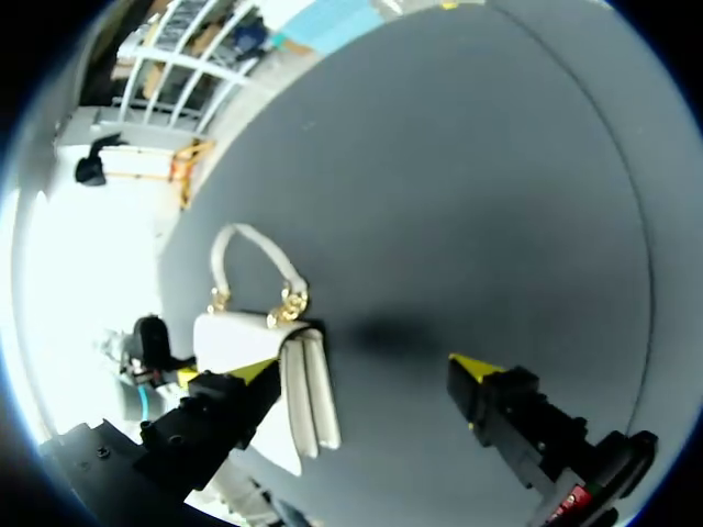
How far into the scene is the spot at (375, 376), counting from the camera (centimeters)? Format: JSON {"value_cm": 16.3}
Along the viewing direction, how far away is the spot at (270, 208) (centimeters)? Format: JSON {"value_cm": 22.2}
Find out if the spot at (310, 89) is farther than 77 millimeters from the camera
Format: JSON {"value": true}
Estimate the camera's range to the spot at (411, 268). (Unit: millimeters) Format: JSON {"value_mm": 146}
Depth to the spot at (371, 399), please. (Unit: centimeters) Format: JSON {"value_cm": 16.5}
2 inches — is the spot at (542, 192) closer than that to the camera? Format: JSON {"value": false}
